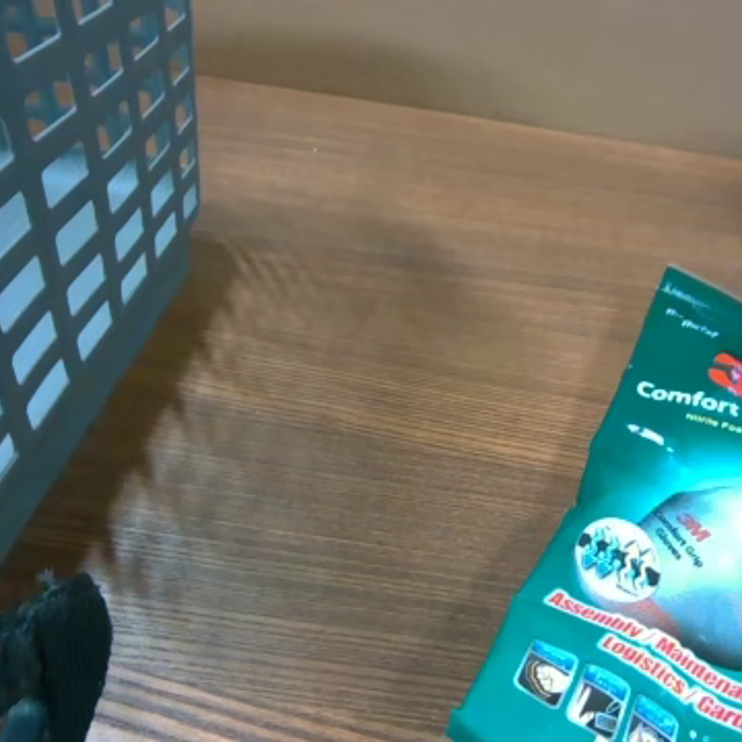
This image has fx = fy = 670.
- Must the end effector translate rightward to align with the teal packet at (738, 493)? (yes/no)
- yes
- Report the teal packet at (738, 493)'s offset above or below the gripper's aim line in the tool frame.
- down by 0.091 metres
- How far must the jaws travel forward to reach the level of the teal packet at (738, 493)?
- 0.151 metres
